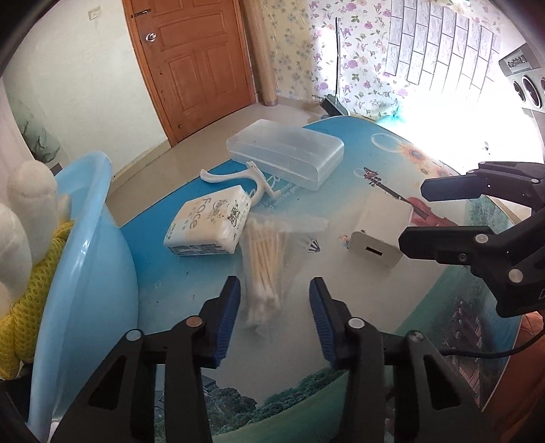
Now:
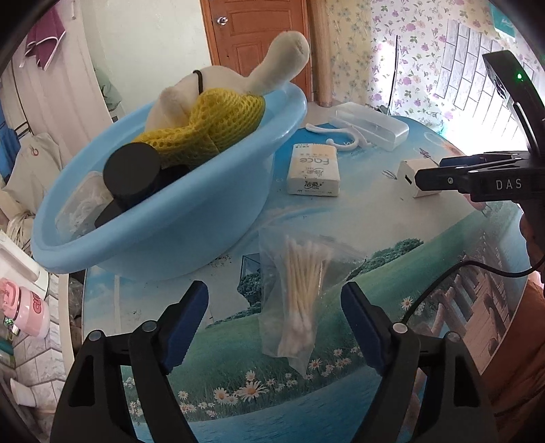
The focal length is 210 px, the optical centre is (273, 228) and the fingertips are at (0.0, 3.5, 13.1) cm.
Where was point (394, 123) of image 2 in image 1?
[319, 143]
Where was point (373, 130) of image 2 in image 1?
[286, 165]
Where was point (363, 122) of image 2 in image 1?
[273, 155]
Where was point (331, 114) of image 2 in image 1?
[232, 148]
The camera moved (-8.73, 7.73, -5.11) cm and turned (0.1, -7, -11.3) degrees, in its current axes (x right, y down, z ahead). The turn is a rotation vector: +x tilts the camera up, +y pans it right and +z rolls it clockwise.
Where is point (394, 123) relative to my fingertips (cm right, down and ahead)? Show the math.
Same point in image 1: (319, 143)
Lens distortion: too large to triangulate
Depth ≈ 22.9 cm
Right of the camera ≈ 16.7 cm
Down from the camera ≈ -14.6 cm
Offset = (right, down, depth) − fingertips = (16.7, -14.6, 22.9) − (0.0, 3.5, 13.1) = (16.7, -18.1, 9.8) cm
Would the fingertips close on that exact spot? no
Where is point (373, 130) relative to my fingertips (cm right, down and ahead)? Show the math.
Same point in image 1: (286, 165)
Lens distortion: too large to triangulate
Depth ≈ 23.3 cm
Right of the camera ≈ 13.2 cm
Down from the camera ≈ -13.0 cm
Offset = (right, down, depth) − fingertips = (13.2, -13.0, 23.3) − (0.0, 3.5, 13.1) = (13.2, -16.5, 10.2) cm
Would the fingertips close on that exact spot? no
